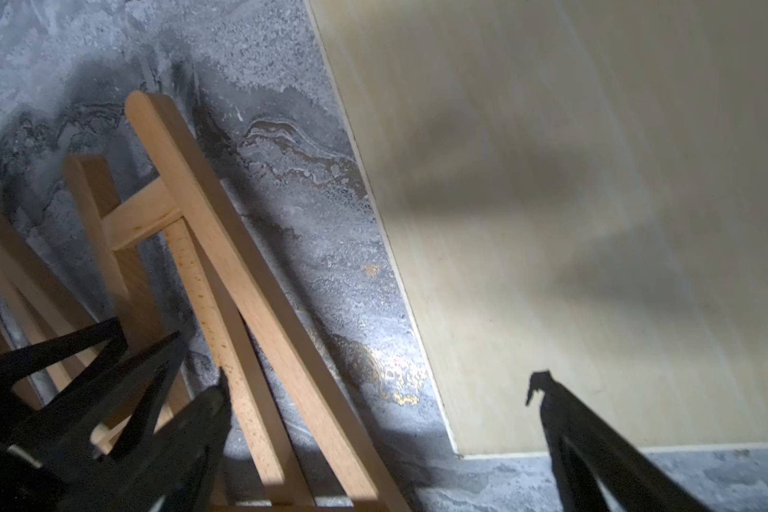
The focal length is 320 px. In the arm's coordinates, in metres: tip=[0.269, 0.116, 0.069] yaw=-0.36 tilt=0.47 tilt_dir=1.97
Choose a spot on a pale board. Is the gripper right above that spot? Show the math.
Pale board: at (586, 141)
Spot straight below the gripper: (431, 320)
Gap right in the image: about 0.059 m
Gap up in the image: about 0.077 m
Image right, in the arm's axes = (cos(yaw), sin(yaw)) = (cos(-0.36), sin(-0.36)) = (0.936, -0.352)
Image up, in the arm's axes = (-sin(yaw), cos(yaw)) = (0.352, 0.936)
Move = gap right * image right + gap up * image up = 0.059 * (0.936, -0.352) + 0.077 * (0.352, 0.936) = (0.082, 0.051) m
Goal = tip + move = (0.269, 0.116) + (0.082, 0.051) = (0.351, 0.167) m
Distance to move = sqrt(0.082^2 + 0.051^2) = 0.097 m
Lined up (within 0.02 m)? 0.097 >= 0.02, so no
